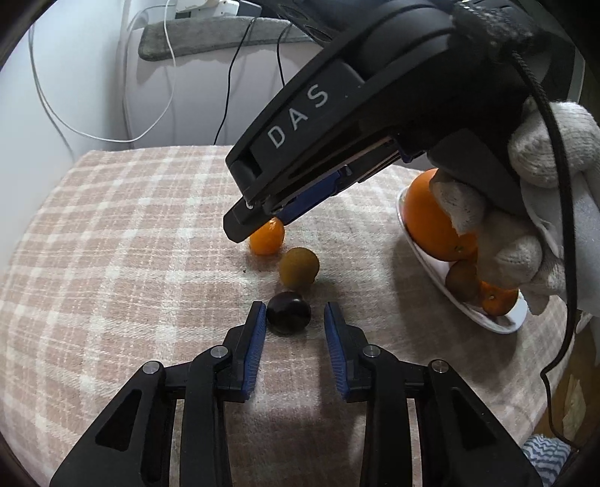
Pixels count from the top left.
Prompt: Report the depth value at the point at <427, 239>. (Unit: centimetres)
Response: roughly 13.4 cm

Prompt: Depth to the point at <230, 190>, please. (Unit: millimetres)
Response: roughly 197 mm

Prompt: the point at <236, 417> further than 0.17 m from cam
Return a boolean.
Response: false

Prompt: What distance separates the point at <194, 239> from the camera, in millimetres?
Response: roughly 156 mm

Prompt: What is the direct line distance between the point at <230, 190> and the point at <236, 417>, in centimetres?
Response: roughly 17.6 cm

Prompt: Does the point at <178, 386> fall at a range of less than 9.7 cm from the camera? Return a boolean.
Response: true

